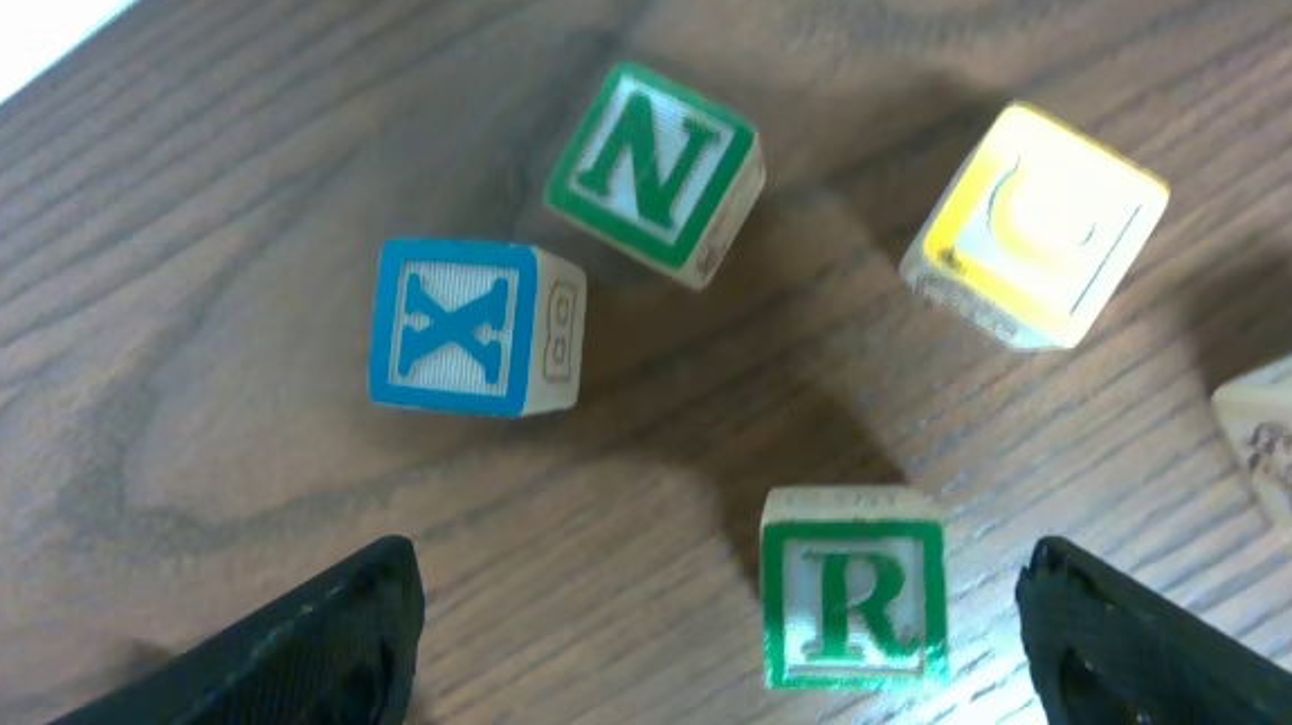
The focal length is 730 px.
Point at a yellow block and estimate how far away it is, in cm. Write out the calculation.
Position in the image: (1039, 225)
Endpoints: (951, 181), (1117, 283)
Span in the image = sqrt((1117 - 951)^2 + (283 - 181)^2) = 195 px
Physical span ≈ 3.1 cm
Distance = focal length * physical span / span in the image = 730 * 3.1 / 195 = 11.6 cm
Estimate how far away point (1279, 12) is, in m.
0.143
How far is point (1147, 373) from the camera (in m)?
0.143
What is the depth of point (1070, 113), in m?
0.147
